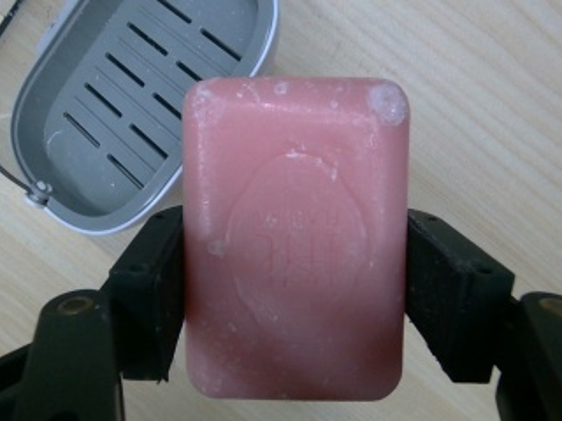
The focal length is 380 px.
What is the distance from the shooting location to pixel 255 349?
0.086 metres

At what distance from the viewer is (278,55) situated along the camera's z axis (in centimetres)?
19.0

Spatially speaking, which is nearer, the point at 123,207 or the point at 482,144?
the point at 123,207

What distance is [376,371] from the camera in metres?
0.088

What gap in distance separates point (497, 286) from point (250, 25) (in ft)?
0.439

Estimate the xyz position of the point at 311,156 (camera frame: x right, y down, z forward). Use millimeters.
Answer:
(6, -11, 81)

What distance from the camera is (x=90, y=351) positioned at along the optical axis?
55 millimetres

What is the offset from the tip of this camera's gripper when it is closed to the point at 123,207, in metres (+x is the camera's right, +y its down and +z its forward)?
(-0.062, -0.010, 0.029)

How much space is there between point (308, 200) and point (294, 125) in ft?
0.053

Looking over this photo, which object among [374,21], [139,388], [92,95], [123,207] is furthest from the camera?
[139,388]

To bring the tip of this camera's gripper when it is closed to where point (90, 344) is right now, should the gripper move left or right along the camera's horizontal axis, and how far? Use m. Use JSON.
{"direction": "left", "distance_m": 0.031}

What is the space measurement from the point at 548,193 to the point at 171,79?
0.193 meters

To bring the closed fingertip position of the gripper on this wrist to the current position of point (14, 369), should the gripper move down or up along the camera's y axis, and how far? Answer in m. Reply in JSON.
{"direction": "down", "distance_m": 0.019}

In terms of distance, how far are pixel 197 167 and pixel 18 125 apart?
12.2 centimetres

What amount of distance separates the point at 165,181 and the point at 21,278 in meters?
0.129

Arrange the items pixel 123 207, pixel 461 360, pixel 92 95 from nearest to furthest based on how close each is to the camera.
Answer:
pixel 461 360 → pixel 123 207 → pixel 92 95

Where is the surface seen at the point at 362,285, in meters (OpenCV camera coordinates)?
(0.018, 0.016, 0.085)

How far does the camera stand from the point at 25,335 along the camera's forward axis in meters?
0.207

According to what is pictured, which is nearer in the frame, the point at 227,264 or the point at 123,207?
the point at 227,264

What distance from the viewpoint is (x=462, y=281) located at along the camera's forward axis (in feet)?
0.238

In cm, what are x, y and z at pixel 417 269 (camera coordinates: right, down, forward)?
(3.0, 1.3, 8.7)

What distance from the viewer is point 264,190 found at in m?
0.082

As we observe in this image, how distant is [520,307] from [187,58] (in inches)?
5.69

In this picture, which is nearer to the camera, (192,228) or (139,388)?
(192,228)

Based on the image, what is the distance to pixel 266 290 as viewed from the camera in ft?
0.276

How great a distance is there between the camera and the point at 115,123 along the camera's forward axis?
0.160m

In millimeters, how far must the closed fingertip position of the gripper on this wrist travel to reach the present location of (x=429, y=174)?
117
